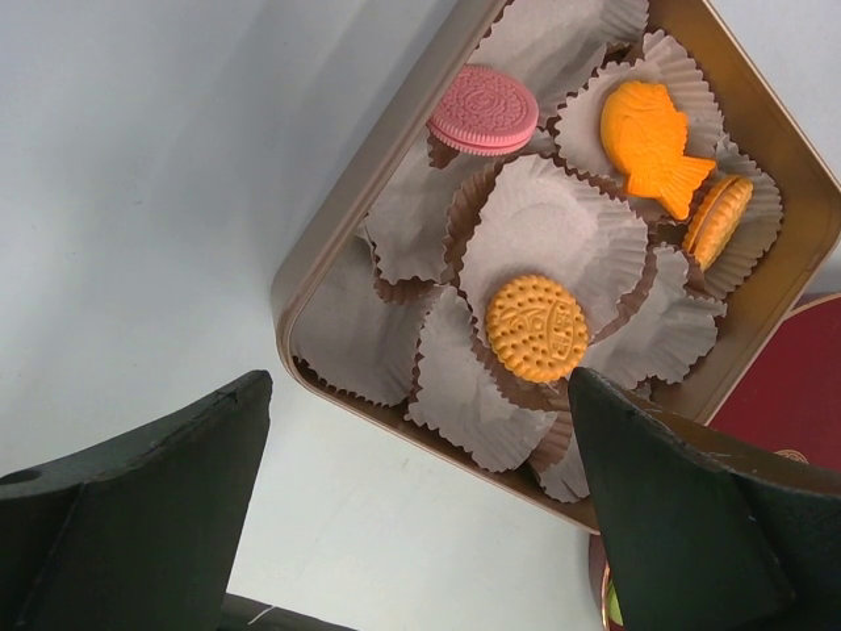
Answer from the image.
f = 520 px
Q1. Would shifting the gripper to the left, as the camera sees it, shrink its sideways misalignment with the round orange biscuit at (535, 325)?
1. yes 2. no
A1. 2.

Q2. Which answer, right or left, is the true side of the gripper where the round orange biscuit at (535, 325) sits in the camera view?
1. left 2. right
A2. 2.

Q3. Picture a shutter sliding down over the image from the top. Which gets covered first: the pink cookie at (486, 115) or the round orange biscuit at (535, 325)?
1. the pink cookie 2. the round orange biscuit
A3. 1.

